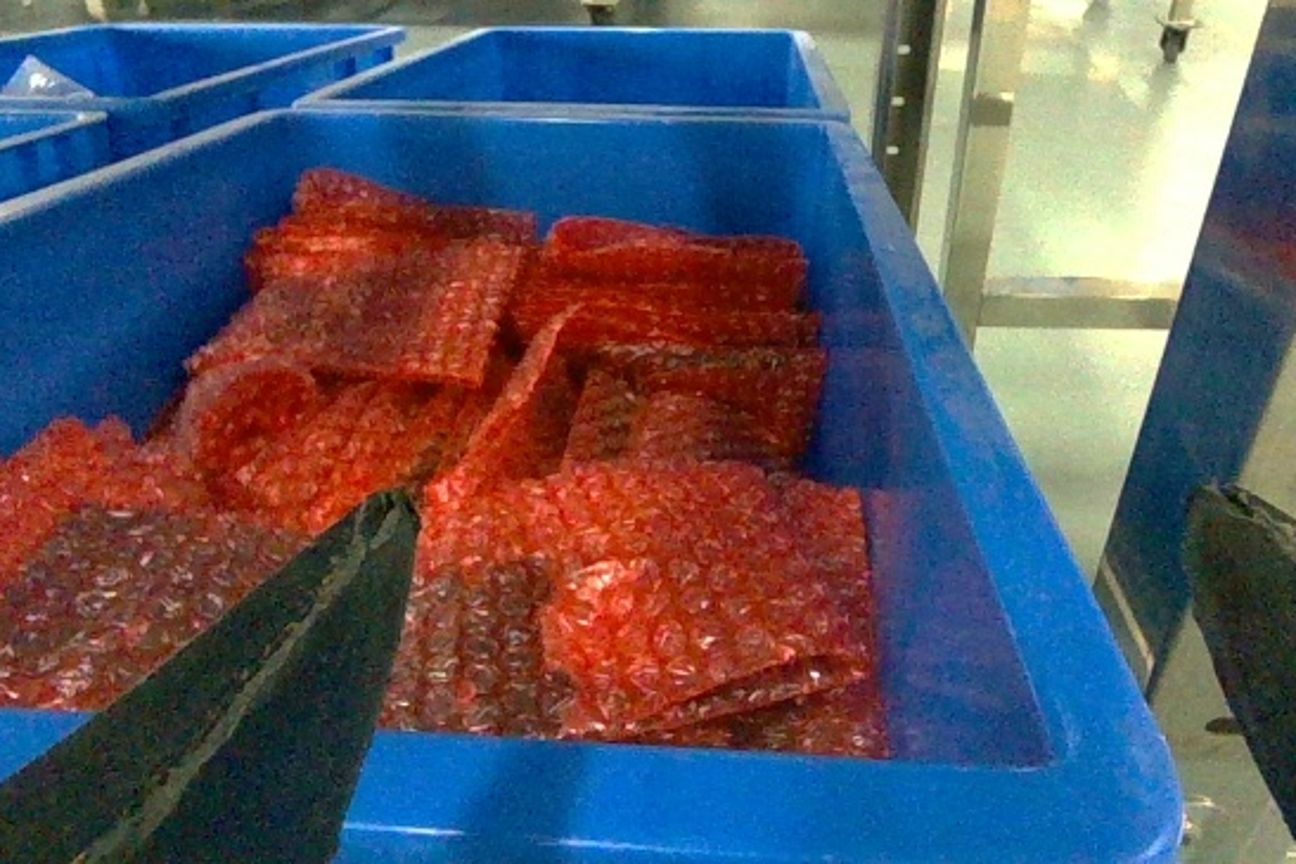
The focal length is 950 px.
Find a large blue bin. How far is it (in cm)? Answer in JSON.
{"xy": [584, 69], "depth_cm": 98.9}
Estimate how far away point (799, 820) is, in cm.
12.1
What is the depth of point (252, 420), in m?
0.350
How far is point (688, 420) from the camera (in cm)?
41.8
